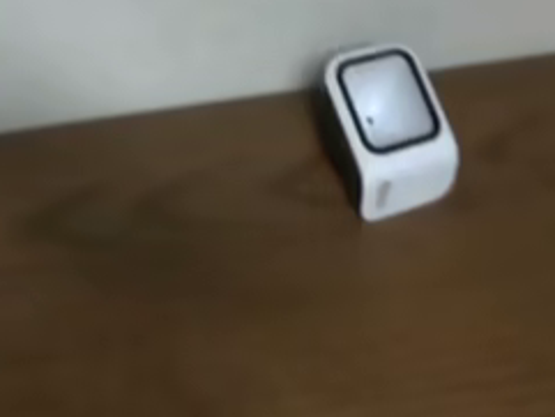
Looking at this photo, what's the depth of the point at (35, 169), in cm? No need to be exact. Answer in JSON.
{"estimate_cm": 63}

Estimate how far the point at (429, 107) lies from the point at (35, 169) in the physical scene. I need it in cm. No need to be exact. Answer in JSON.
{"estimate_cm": 33}

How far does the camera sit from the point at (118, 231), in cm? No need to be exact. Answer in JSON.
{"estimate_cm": 60}

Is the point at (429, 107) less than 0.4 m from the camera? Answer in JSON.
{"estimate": false}

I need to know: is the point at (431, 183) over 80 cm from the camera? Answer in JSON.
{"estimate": false}

